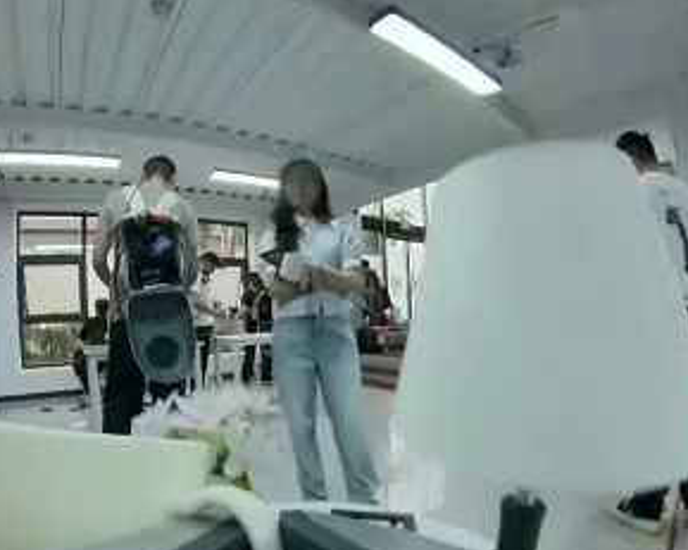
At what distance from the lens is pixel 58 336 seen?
3.96m

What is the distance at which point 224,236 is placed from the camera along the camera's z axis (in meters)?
5.35

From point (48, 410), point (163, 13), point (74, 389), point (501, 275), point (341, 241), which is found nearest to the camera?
point (501, 275)

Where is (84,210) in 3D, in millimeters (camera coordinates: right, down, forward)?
(-3619, -1053, 4300)

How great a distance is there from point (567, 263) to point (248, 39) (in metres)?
2.96

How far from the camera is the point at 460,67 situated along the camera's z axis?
7.941ft

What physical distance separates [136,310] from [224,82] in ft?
7.61

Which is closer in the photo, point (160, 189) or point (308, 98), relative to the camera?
point (160, 189)

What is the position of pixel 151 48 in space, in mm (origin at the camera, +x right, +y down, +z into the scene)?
(-1333, -1759, 2273)

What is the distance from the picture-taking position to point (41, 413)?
305.0 cm

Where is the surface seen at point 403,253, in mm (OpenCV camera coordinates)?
(1165, -425, 7223)

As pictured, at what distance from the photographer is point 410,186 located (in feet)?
17.46

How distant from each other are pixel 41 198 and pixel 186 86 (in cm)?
299.6

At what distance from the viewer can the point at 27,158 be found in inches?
100.99

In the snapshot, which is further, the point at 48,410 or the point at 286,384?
the point at 48,410

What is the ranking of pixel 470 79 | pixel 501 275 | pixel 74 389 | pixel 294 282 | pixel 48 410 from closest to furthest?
pixel 501 275 < pixel 294 282 < pixel 470 79 < pixel 48 410 < pixel 74 389

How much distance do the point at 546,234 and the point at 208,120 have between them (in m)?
3.88

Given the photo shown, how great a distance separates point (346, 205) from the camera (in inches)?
220.86

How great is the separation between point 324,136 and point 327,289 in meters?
3.09

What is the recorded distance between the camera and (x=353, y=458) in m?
1.56

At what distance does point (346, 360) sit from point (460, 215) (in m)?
1.41

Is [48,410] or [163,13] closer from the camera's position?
[163,13]

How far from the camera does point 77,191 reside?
4.11 metres
